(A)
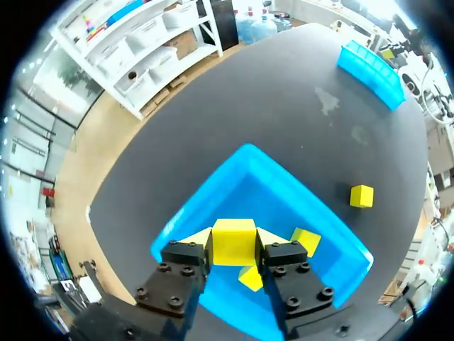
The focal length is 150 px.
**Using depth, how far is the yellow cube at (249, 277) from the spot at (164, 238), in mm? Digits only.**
112

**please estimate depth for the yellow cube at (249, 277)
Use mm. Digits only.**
153

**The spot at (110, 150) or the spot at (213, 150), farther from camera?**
spot at (110, 150)

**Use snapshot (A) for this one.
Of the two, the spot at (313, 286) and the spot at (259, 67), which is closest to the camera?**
spot at (313, 286)

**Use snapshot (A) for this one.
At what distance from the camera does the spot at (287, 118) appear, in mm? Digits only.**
233

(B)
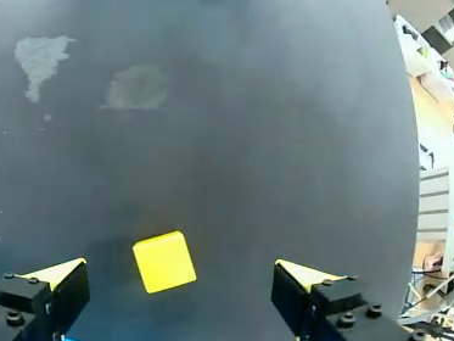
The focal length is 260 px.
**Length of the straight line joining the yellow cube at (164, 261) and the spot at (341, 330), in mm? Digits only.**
107

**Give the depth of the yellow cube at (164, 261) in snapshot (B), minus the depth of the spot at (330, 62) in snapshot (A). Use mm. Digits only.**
-125

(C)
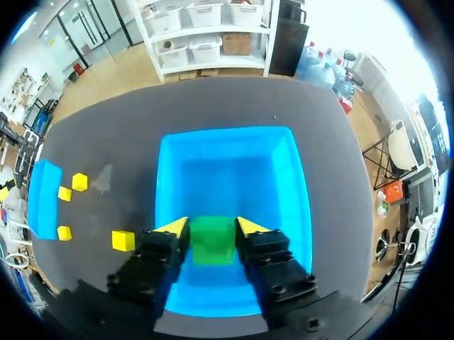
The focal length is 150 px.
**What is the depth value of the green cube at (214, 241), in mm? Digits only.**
95

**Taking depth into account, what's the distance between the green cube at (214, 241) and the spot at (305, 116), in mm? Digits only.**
296

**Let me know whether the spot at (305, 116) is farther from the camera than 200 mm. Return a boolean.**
True

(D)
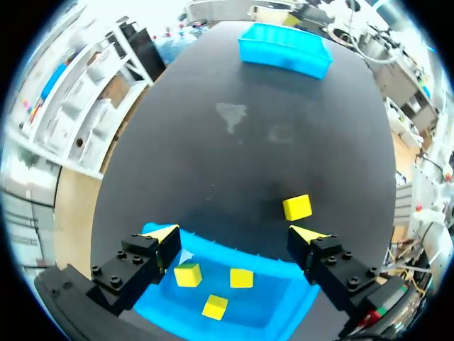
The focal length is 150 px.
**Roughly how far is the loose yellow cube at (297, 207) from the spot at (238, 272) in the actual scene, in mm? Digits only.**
118

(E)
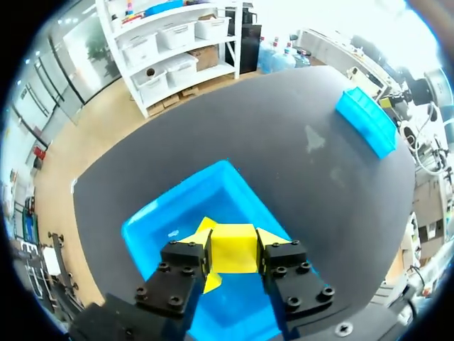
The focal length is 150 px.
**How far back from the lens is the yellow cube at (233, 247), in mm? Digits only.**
99

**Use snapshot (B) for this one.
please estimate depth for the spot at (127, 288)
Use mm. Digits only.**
155

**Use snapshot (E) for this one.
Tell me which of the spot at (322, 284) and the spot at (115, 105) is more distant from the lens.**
spot at (115, 105)

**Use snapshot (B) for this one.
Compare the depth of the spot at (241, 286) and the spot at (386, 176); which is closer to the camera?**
spot at (241, 286)

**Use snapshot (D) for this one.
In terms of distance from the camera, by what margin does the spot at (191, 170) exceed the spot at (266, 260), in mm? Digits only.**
80

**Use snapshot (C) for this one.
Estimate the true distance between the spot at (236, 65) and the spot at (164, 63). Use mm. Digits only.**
709

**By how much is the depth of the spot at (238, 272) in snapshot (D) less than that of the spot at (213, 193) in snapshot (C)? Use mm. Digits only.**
55

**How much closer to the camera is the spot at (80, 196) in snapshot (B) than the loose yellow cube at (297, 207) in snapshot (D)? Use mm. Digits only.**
28

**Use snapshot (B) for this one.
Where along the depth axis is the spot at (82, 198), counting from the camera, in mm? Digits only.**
157

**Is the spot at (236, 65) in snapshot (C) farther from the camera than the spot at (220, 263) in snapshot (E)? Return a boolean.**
True

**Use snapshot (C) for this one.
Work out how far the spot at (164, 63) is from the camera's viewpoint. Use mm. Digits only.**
1176

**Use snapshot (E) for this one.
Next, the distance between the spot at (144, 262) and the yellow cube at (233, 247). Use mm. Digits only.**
135

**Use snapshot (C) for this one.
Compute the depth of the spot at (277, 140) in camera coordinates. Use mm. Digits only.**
193

